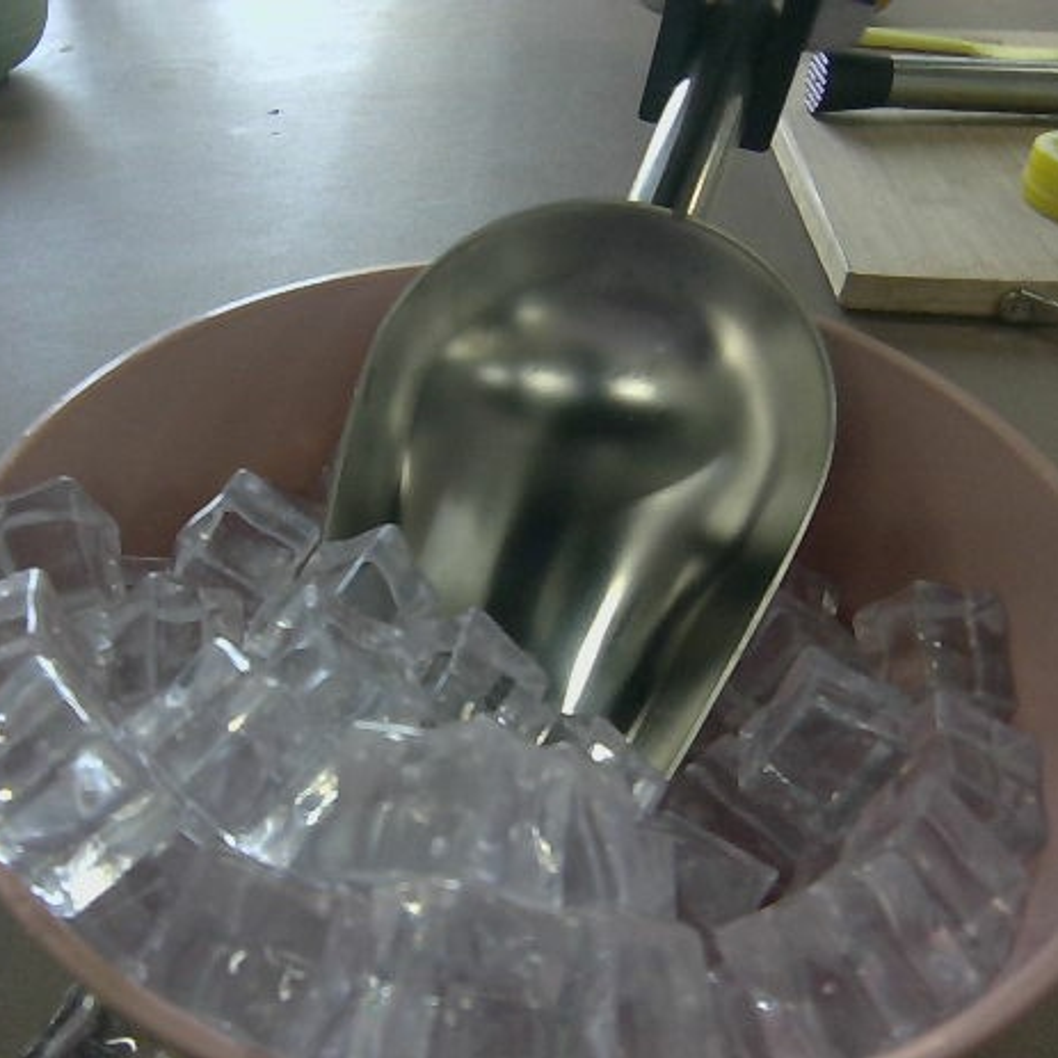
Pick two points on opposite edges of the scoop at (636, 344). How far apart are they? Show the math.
Real size ~ 9.1 cm
Edge pixels: (457, 245), (831, 452)
Size in pixels = sqrt((831 - 457)**2 + (452 - 245)**2) = 427 px
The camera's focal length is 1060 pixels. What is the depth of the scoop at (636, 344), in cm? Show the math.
Depth = focal length * real size / size in pixels = 1060 * 9.1 / 427 = 22.6 cm
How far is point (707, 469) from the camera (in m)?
0.222
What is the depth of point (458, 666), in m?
0.194
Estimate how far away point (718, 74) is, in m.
0.239
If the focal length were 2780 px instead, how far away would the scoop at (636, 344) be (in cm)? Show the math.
Depth = focal length * real size / size in pixels = 2780 * 9.1 / 427 = 59.2 cm
